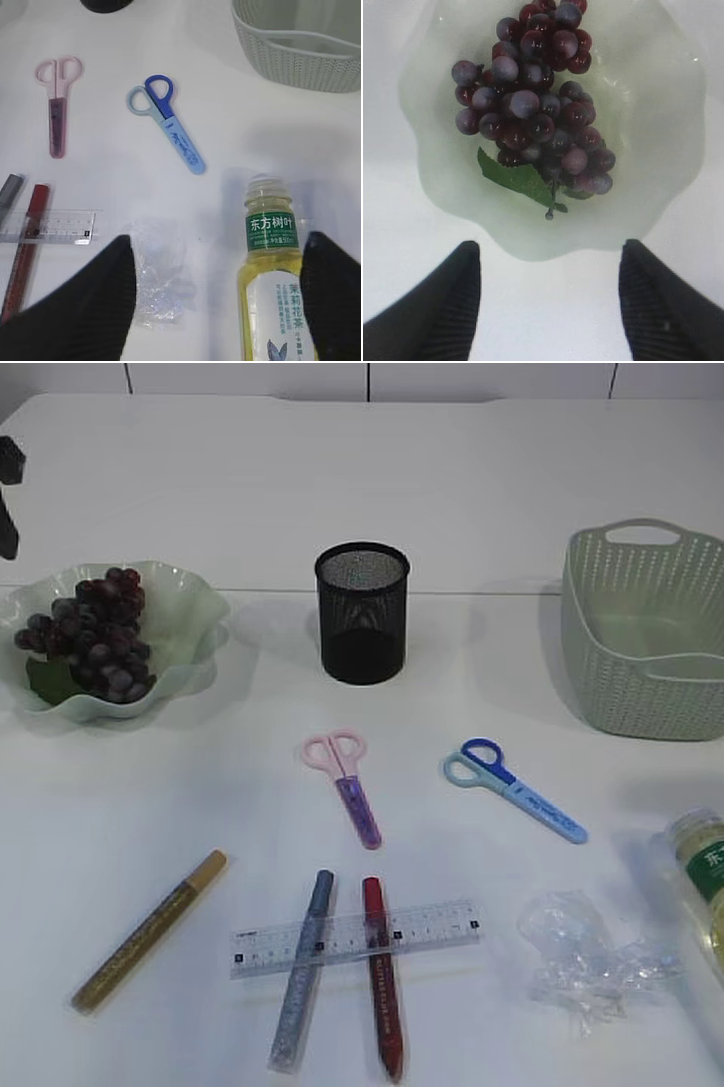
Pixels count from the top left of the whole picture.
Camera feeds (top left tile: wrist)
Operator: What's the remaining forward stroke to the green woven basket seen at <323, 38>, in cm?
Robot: The forward offset of the green woven basket seen at <323, 38> from the gripper's fingertips along the approach axis is 18.7 cm.
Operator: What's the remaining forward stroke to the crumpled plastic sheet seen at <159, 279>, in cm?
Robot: The forward offset of the crumpled plastic sheet seen at <159, 279> from the gripper's fingertips along the approach axis is 16.3 cm.
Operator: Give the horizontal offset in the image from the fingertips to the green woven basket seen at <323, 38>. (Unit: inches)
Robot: Relative to the jaws, the side-to-side position of the green woven basket seen at <323, 38> is 3.3 in to the right.
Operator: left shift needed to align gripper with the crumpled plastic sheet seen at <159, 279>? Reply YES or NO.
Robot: YES
